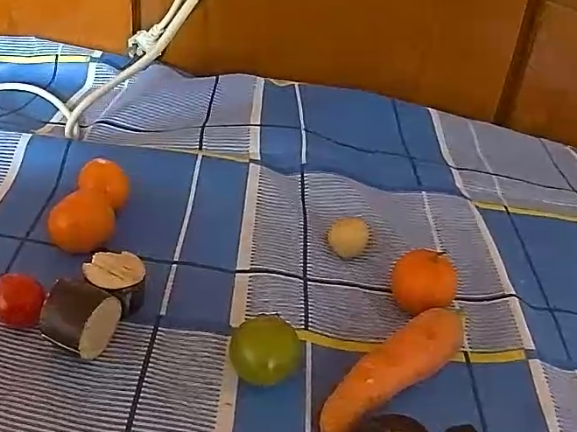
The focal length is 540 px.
- Euclidean the smooth tapered orange carrot at (413, 354)–the green round fruit at (263, 351): 7.5 centimeters
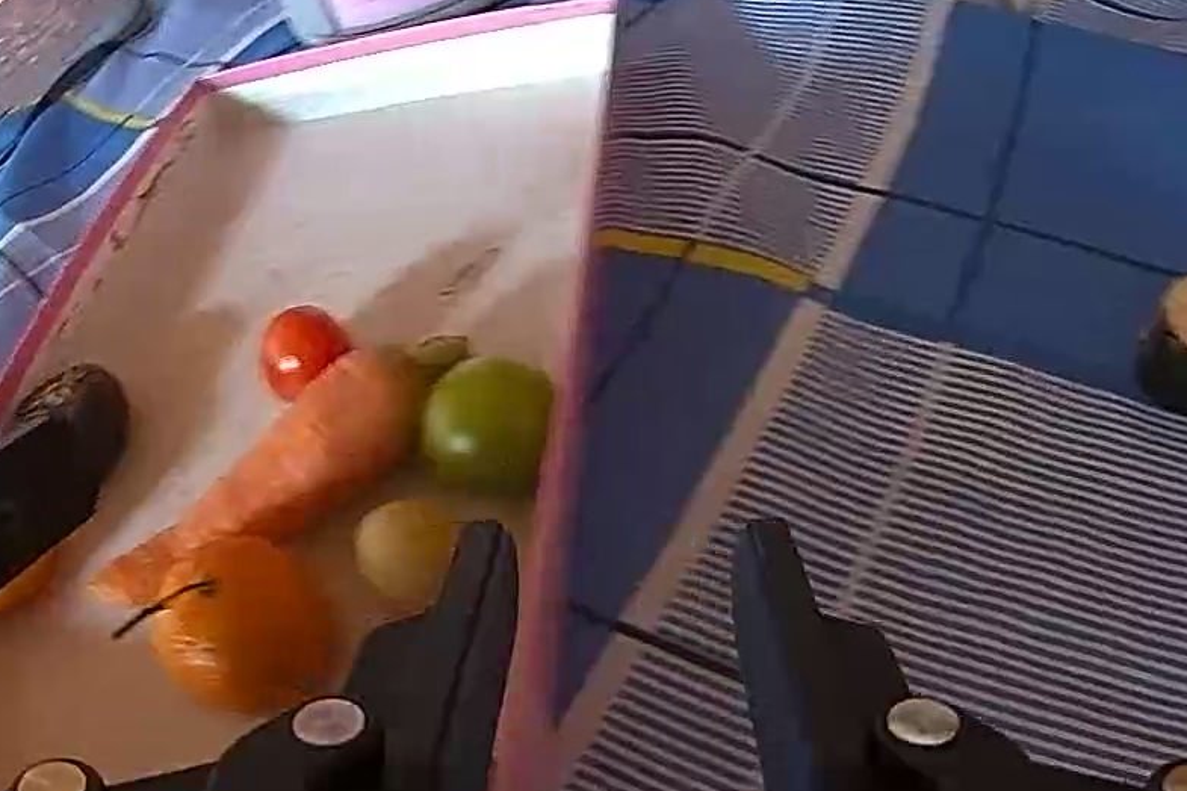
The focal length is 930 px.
- Euclidean the tomato at (303, 336)–the green fruit at (487, 412): 6.8 centimeters
